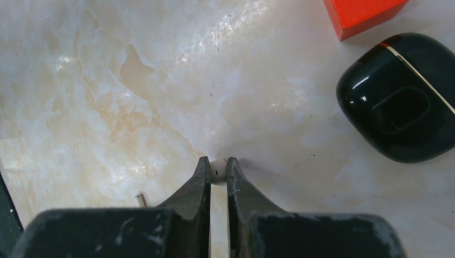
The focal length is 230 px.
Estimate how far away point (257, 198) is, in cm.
8.3
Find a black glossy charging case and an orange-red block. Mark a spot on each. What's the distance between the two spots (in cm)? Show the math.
Black glossy charging case: at (395, 88), depth ~ 9.5 cm
Orange-red block: at (356, 14), depth ~ 9.5 cm
Difference across the image ~ 3.5 cm
Depth difference = 9.5 - 9.5 = 0.0 cm
Straight-line distance = sqrt(difference across the image**2 + depth difference**2) = sqrt(3.5**2 + 0.0**2) = 3.5 cm
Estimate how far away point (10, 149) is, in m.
0.26
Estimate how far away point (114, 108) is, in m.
0.19
